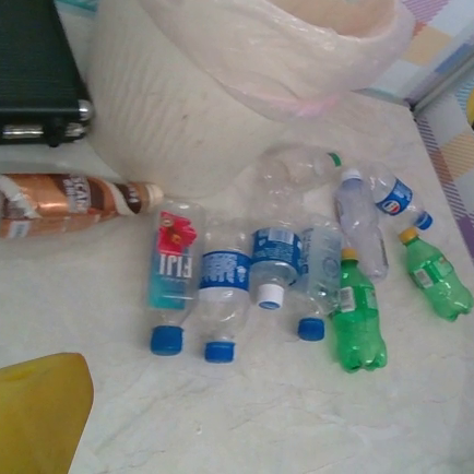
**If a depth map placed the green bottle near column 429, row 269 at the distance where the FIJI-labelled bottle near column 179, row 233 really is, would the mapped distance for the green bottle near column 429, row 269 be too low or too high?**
too low

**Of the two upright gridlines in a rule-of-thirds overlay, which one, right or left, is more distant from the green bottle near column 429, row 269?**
left

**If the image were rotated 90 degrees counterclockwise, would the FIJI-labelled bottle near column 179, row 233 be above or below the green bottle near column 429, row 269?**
below

